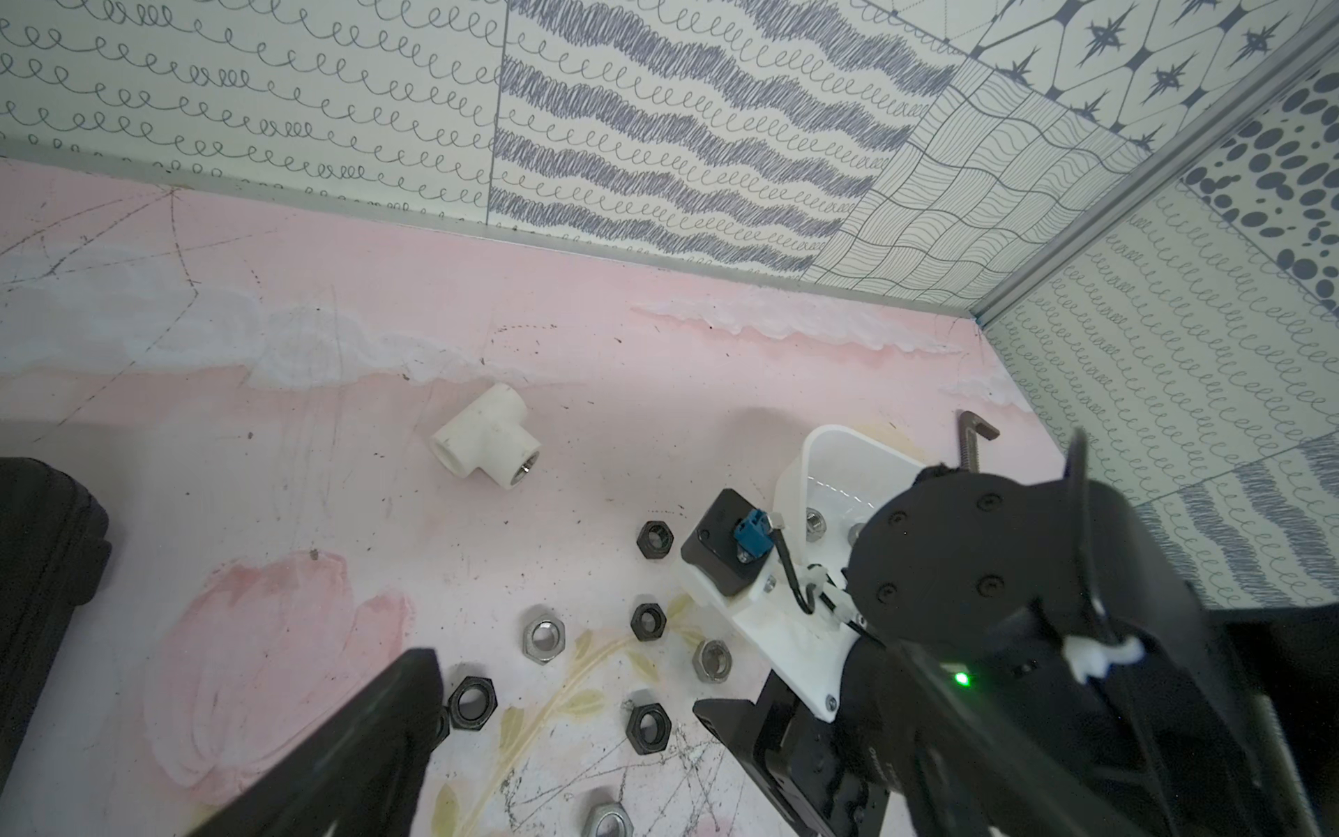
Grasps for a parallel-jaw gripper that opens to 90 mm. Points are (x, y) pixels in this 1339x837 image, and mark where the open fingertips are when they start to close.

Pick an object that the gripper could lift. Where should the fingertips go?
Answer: [[437, 699], [508, 714]]

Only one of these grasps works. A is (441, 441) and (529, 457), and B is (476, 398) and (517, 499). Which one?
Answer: B

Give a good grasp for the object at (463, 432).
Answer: [[416, 440], [550, 458]]

